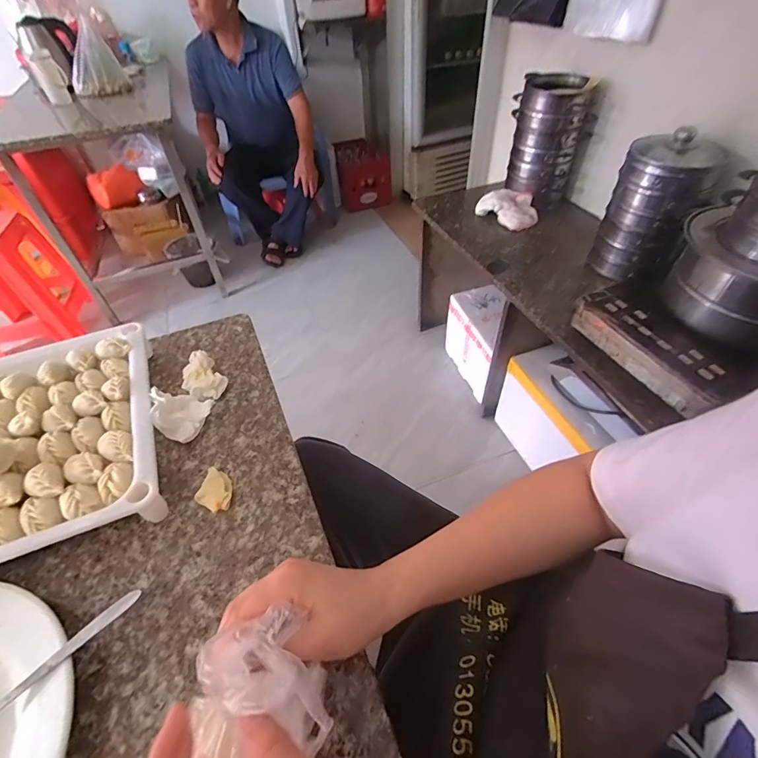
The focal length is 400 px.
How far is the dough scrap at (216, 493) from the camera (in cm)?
38.7
